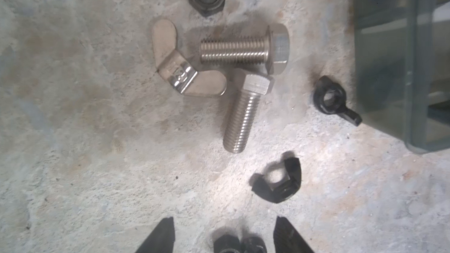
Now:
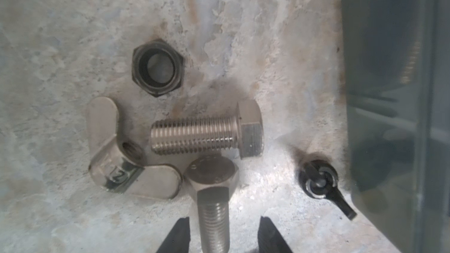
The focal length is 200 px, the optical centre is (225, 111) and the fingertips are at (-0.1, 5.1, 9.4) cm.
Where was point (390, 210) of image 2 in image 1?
[388, 110]
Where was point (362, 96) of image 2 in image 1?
[366, 16]
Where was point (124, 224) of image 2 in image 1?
[171, 130]
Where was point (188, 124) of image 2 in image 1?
[229, 41]
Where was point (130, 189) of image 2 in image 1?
[187, 90]
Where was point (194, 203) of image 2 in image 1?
[228, 111]
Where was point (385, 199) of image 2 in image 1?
[385, 106]
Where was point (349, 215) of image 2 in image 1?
[355, 120]
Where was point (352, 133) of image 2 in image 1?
[358, 57]
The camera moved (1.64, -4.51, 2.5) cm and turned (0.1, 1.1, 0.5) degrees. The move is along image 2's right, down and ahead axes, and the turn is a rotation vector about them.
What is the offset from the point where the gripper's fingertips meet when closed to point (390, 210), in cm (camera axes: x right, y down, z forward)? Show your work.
Match in image 1: (388, 110)
Lens distortion: small
Without the rotation = (388, 110) rotated by (-0.1, -1.1, -0.5) degrees = (382, 109)
Shift in y = 109 - 210 = -101 px
Pixels from centre = 109 - 111 = -2 px
Depth = (focal length · move down - pixels from centre · move ahead) / shift = (200 · (-4.51) - (-2) · 2.5) / (-101) = (-902 - (-5)) / (-101) = -897 / (-101) = 8.9 cm
Right of the camera ≈ 7.4 cm
Down from the camera ≈ 4.1 cm
Offset = (right, down, depth) - fingertips = (7.4, 4.1, 8.9) - (-0.1, 5.1, 9.4) = (7.5, -1.0, -0.5) cm
Between the fingers? no
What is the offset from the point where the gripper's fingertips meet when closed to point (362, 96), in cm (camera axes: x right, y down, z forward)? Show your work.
Match in image 1: (366, 16)
Lens distortion: small, but non-square pixels can throw off triangulation
Depth ≈ 9.4 cm
Right of the camera = (x - centre x) · depth / focal length = (362 - 225) · 9.4 / 200 = 6.4 cm
Down from the camera = (y - centre y) · depth / focal length = (96 - 111) · 9.4 / 200 = -0.7 cm
Offset = (right, down, depth) - fingertips = (6.4, -0.7, 9.4) - (-0.1, 5.1, 9.4) = (6.5, -5.8, 0.0) cm
Between the fingers? no
